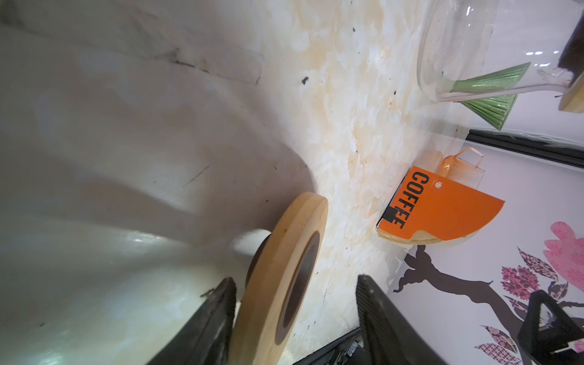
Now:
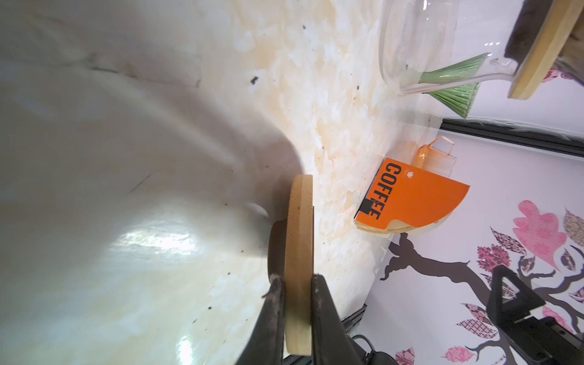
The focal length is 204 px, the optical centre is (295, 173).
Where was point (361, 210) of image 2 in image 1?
[384, 218]
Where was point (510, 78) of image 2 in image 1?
[563, 89]
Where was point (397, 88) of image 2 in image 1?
[432, 95]
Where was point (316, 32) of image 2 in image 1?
[363, 35]
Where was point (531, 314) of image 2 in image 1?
[569, 346]
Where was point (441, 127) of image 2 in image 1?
[467, 138]
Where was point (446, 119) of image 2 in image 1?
[473, 130]
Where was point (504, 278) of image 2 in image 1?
[542, 305]
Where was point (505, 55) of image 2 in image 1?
[560, 64]
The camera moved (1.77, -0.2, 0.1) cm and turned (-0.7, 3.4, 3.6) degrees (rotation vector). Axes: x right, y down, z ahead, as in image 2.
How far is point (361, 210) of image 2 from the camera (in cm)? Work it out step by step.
Match in image 1: (384, 218)
Lens distortion: small
Corrected for the turn = (384, 218) rotated by (0.7, -3.4, -3.6) degrees = (372, 209)
Shift in x = 372 − 361 = 11 px
Pixels from centre = 372 − 295 = 77 px
Depth = (focal length × move right − pixels from centre × move ahead) ÷ shift = (204 × 1.77 − 77 × 0.1) ÷ 11 = (361.08 − 7.7) ÷ 11 = 353.38 ÷ 11 = 32.1 cm
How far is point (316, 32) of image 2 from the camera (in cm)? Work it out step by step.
Match in image 1: (363, 35)
Lens distortion: small, but non-square pixels can throw off triangulation
Estimated depth ≈ 13.2 cm
